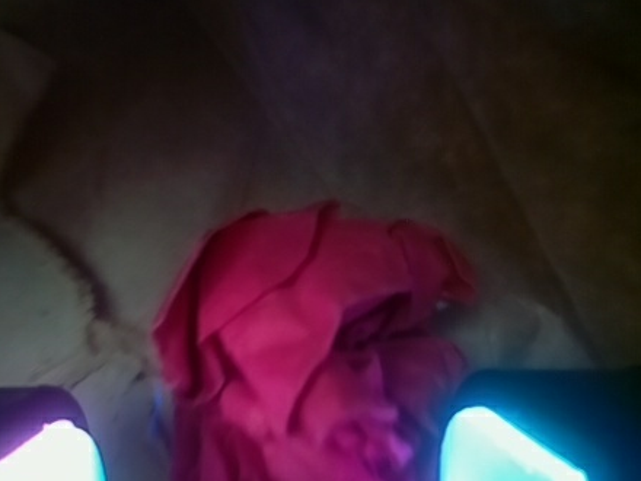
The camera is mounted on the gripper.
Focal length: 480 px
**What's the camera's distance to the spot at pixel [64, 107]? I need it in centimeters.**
~10.1 cm

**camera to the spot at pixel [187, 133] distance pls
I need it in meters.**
~0.102 m

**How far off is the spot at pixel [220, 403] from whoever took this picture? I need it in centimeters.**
~6.5 cm

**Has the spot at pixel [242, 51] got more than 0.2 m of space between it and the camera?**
no

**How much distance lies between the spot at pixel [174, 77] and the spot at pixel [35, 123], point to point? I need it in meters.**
~0.034 m

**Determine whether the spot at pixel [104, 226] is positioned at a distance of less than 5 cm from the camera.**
no

